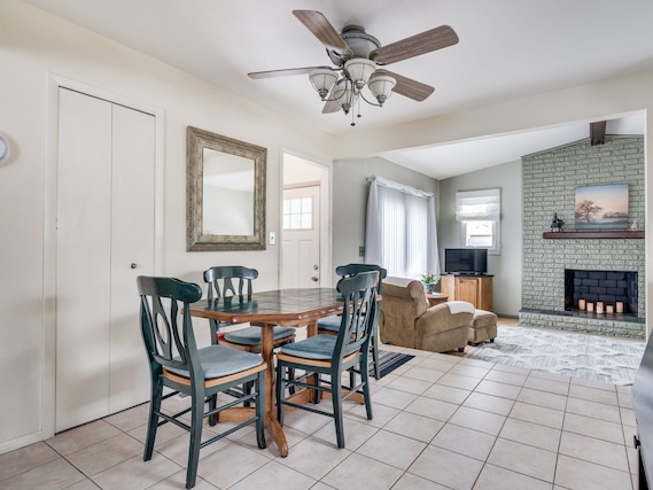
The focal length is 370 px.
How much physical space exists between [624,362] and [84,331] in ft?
17.1

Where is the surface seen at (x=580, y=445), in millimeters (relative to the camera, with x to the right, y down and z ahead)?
(1402, 1109, 1988)

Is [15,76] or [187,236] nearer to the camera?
[15,76]

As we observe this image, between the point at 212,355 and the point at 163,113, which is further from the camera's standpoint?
the point at 163,113

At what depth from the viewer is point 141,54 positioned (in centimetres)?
264

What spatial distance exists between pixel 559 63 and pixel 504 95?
59cm

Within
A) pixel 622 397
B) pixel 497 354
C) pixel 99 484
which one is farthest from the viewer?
pixel 497 354

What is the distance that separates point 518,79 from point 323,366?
2.67 metres

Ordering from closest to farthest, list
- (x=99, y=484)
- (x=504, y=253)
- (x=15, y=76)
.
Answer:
(x=99, y=484) < (x=15, y=76) < (x=504, y=253)

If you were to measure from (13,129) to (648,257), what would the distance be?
13.9 feet

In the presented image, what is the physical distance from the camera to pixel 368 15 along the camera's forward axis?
6.93 feet

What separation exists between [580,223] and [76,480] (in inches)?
276

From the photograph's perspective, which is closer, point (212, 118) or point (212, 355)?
point (212, 355)

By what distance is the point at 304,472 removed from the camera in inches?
70.7

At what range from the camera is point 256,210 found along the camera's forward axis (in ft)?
11.4

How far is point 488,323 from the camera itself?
4705 mm

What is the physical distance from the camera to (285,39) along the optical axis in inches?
94.8

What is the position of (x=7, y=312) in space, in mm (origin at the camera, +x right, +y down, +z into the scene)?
(-1712, 364, 2061)

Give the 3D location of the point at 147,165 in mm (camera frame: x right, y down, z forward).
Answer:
(-1268, -563, 2682)

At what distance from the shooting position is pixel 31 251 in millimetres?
2142

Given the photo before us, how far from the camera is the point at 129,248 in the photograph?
101 inches

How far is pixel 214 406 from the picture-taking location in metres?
2.28

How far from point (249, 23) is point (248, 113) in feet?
4.01
